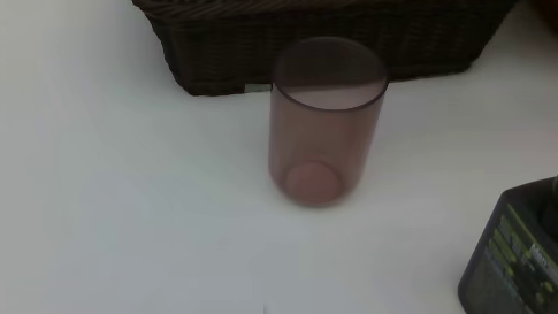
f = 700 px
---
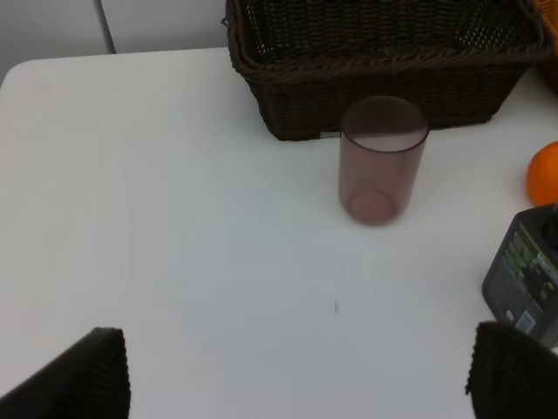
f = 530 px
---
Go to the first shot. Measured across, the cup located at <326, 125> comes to 6 cm.
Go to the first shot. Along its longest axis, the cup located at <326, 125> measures 11 cm.
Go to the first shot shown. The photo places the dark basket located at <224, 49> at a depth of 51 cm.
